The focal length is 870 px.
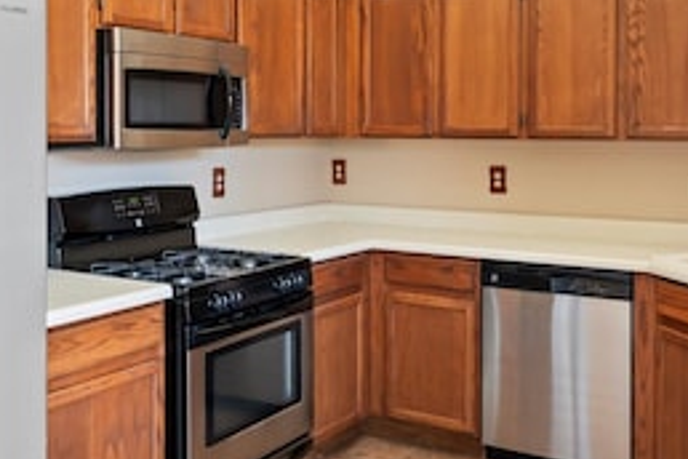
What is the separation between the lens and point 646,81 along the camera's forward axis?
3623 mm

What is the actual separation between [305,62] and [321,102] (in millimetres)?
224

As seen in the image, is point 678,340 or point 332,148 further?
point 332,148

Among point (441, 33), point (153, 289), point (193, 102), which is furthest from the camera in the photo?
point (441, 33)

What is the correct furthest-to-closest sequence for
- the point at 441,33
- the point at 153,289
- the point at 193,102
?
the point at 441,33
the point at 193,102
the point at 153,289

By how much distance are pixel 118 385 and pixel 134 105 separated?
3.10ft

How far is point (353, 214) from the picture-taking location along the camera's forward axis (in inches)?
182

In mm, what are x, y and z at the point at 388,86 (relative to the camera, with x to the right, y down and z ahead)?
(211, -706, 4192)

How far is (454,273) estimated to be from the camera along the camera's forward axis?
374 cm

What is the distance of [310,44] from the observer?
3.98m

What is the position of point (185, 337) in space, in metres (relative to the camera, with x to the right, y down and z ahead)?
(-0.50, 0.33, 2.72)

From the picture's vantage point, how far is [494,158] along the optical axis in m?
4.25

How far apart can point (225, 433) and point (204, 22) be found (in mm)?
1530

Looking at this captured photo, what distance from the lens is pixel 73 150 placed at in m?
3.13

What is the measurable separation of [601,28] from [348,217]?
64.5 inches

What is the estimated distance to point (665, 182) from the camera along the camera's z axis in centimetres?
387

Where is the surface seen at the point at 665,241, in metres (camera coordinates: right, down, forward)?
(1.39, 0.04, 3.85)

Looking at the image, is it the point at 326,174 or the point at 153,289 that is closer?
the point at 153,289

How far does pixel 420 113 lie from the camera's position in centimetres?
412

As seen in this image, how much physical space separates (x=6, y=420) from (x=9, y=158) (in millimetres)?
602

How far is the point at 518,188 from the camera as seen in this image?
4204 millimetres

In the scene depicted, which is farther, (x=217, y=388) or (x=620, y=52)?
(x=620, y=52)

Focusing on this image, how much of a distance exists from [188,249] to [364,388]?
1045mm
